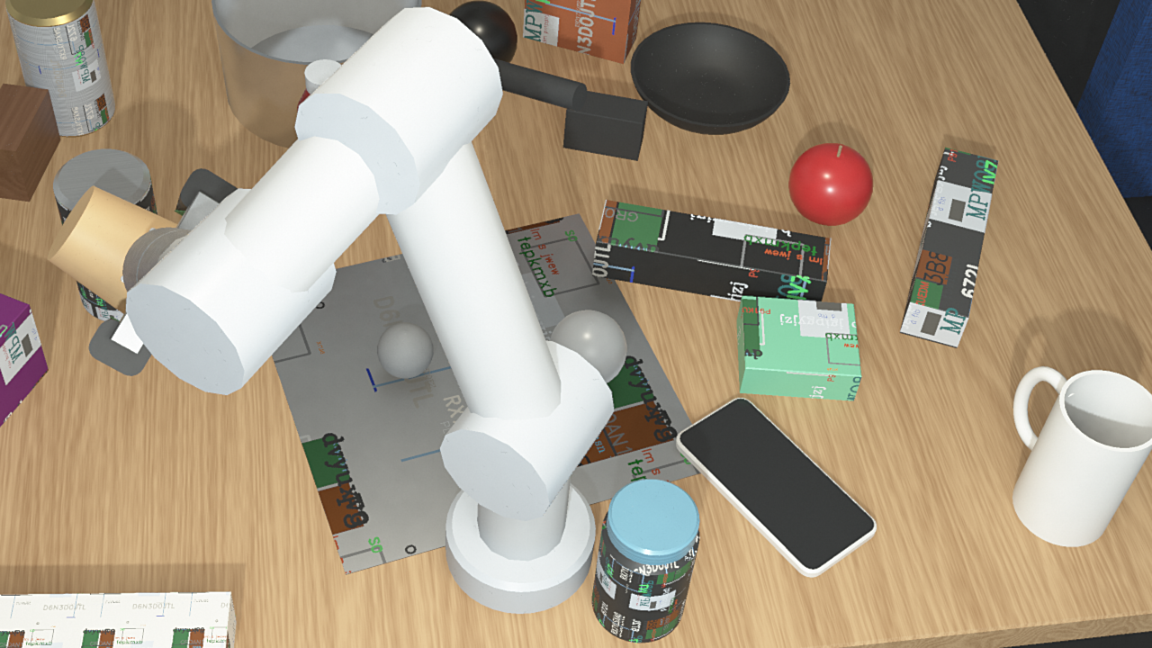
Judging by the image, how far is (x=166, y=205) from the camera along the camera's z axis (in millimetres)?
1251

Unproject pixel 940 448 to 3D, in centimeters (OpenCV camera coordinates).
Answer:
(26.6, 9.1, 114.3)

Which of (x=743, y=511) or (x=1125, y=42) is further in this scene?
(x=1125, y=42)

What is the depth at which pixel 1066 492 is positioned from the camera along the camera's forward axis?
3.461 ft

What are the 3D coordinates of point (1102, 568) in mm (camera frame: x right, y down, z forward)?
(363, 169, 1084)

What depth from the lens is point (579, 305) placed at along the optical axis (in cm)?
121.0

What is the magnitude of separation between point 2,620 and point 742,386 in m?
0.530

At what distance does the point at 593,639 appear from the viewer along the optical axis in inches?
40.19

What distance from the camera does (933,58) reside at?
1.440 meters

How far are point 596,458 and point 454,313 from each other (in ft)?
0.922

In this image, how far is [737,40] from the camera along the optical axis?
139.3cm

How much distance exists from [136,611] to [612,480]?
33.3cm

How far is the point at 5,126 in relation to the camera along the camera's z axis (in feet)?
4.000

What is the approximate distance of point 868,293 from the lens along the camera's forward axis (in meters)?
1.240

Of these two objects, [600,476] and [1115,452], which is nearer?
[1115,452]

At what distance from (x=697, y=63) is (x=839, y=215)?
0.752 ft

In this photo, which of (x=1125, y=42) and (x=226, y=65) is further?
(x=1125, y=42)
